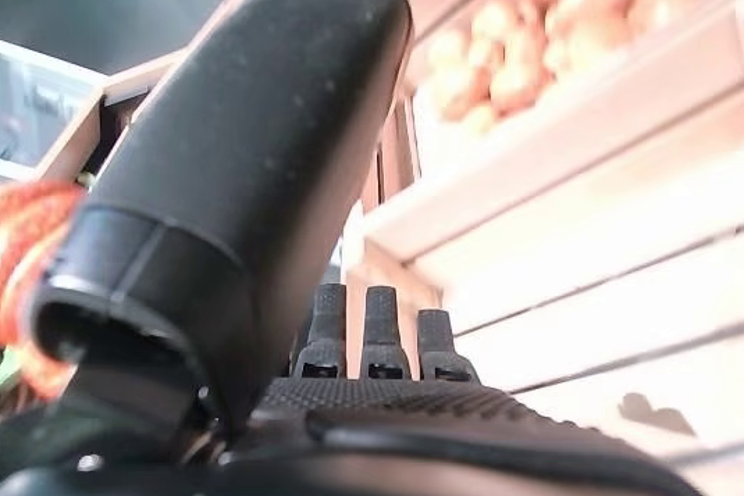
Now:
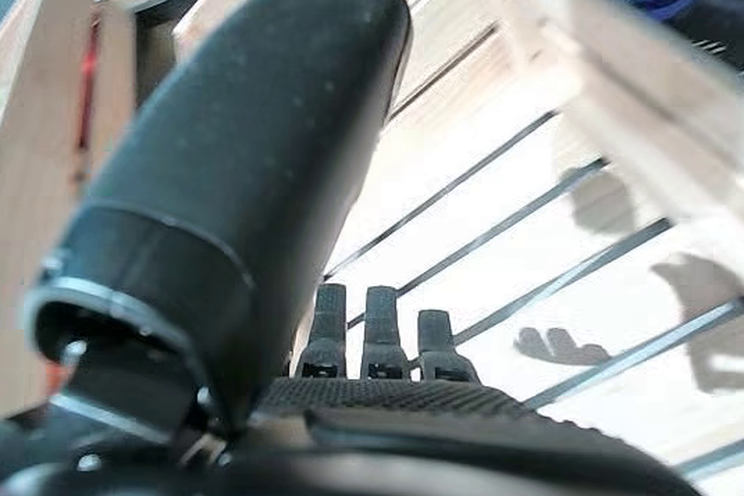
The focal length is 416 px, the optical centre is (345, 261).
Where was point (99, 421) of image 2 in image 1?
moved
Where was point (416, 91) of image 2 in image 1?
[617, 148]
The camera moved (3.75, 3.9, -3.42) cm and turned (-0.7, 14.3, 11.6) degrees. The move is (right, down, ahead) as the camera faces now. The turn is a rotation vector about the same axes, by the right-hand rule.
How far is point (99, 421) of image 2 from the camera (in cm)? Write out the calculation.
Match in image 1: it moved, so can't triangulate
Depth by eye ≈ 5.2 cm
